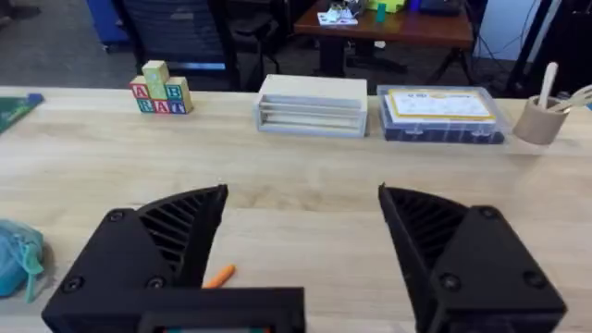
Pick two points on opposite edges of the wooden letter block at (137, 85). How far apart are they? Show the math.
True span ~ 3.7 cm
Edge pixels: (135, 77), (142, 98)
Span in pixels = sqrt((142 - 135)**2 + (98 - 77)**2) = 22 px
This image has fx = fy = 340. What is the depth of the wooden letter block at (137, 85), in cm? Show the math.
Distance from the camera = focal length * true span / span in pixels = 340 * 3.7 / 22 = 57.2 cm
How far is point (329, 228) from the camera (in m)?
0.416
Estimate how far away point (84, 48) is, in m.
2.815
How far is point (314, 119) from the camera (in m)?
0.579
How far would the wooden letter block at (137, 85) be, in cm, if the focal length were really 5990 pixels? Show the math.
Distance from the camera = focal length * true span / span in pixels = 5990 * 3.7 / 22 = 1007.4 cm
